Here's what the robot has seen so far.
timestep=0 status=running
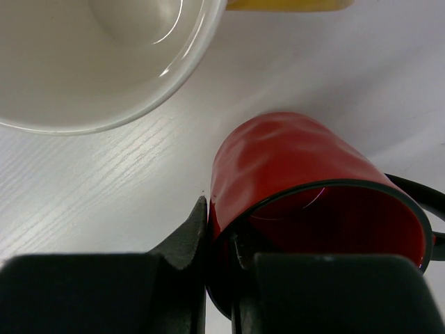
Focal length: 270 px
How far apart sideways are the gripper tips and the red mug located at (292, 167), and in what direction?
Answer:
I'd say 0.030 metres right.
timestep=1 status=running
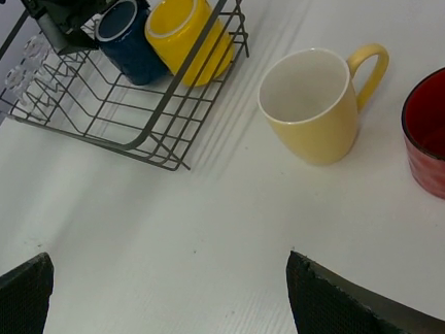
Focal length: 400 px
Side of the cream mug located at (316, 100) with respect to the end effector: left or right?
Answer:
I'm going with right.
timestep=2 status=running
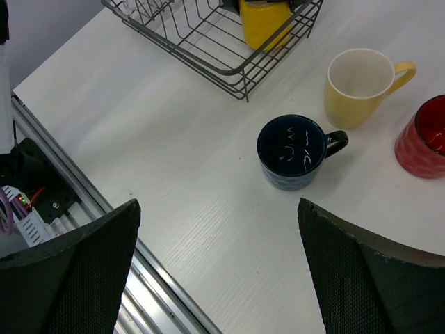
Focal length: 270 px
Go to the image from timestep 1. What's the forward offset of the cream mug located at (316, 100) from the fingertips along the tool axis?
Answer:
About 0.258 metres along the axis.
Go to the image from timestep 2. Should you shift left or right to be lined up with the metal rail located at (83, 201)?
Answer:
The metal rail located at (83, 201)? left.
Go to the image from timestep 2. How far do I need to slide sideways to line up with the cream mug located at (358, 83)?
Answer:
Best guess: 0.204 metres right.
